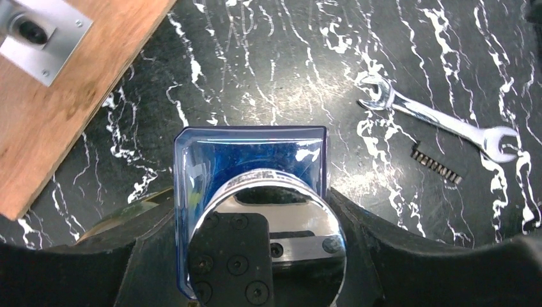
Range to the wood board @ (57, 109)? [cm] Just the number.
34.6
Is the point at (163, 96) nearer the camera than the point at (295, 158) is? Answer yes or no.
No
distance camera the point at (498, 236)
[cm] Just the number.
37.5
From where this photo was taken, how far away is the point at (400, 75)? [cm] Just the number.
36.0
